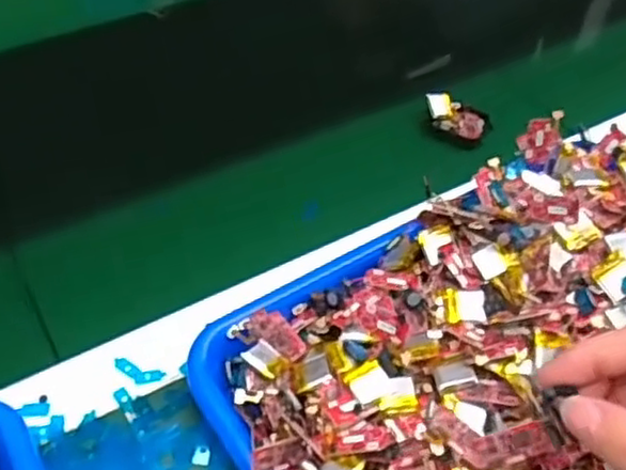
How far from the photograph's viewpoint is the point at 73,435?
393mm

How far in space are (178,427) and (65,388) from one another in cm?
6.8

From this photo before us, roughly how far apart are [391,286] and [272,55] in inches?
39.61

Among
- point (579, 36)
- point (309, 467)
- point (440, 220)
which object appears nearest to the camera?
point (309, 467)

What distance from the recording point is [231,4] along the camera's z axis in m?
1.256

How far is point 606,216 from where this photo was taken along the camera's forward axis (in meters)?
0.406

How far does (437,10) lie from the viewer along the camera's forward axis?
4.366 ft

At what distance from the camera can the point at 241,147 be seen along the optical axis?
1357 millimetres

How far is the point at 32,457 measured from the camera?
1.176 ft

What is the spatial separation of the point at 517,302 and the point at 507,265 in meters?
0.022

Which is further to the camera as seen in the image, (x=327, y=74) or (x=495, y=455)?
(x=327, y=74)

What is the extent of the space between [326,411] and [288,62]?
1085mm

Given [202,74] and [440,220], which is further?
[202,74]

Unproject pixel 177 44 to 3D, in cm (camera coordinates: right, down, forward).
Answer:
(-22.2, -31.4, 120.4)

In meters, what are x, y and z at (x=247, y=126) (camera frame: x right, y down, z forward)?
(-0.122, -0.202, 1.362)

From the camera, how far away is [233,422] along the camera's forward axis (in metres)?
0.374

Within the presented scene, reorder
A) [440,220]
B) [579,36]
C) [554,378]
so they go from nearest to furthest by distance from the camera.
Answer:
[554,378] → [440,220] → [579,36]

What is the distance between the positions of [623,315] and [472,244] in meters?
0.086

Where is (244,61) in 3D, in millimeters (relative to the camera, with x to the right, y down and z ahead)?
(-123, -310, 1306)

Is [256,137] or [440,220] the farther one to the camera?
[256,137]

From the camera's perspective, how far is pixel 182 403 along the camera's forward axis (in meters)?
0.407

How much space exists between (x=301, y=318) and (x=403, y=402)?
0.082 m

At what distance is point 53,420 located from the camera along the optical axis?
0.397 meters
